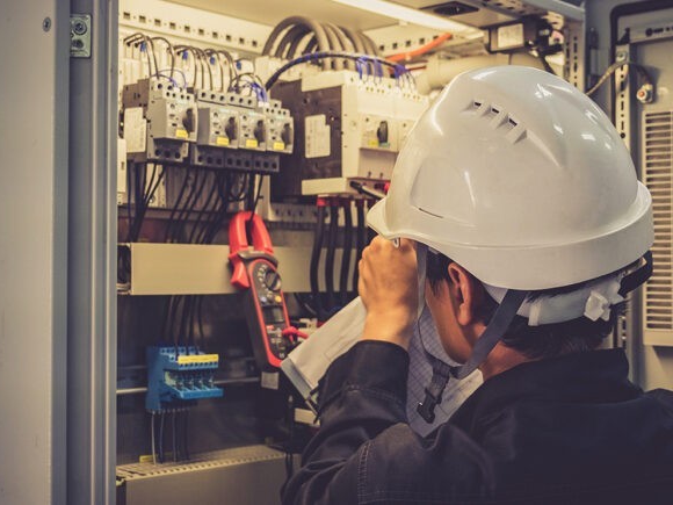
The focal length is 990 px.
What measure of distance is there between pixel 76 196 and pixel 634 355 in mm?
1599

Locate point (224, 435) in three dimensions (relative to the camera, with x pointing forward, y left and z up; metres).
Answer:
(3.09, 0.35, -0.57)

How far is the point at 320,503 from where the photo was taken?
141 cm

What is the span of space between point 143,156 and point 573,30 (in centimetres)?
123

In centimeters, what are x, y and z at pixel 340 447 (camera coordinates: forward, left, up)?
(147, -1, -29)

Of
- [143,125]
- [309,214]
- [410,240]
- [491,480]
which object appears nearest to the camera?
[491,480]

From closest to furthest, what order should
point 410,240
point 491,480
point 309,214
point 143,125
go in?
point 491,480, point 410,240, point 143,125, point 309,214

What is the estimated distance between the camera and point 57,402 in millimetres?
1778

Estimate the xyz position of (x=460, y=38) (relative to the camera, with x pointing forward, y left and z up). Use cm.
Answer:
(322, -40, 69)

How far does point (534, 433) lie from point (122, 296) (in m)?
1.79

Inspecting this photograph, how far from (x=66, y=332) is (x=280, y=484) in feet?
3.99

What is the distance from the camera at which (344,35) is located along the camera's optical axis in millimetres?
3149

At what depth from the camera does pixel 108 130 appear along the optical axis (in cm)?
181

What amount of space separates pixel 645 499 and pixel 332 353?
68cm

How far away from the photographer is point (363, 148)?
285 cm

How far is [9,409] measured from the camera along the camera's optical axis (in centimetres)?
181

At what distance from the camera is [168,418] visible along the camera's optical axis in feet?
9.59

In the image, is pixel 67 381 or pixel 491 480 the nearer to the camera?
pixel 491 480

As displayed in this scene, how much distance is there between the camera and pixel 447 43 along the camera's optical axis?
3304 mm

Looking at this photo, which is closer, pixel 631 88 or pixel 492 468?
pixel 492 468

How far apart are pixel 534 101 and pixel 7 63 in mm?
978

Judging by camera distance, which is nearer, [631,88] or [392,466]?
[392,466]

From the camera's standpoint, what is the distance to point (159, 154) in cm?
260
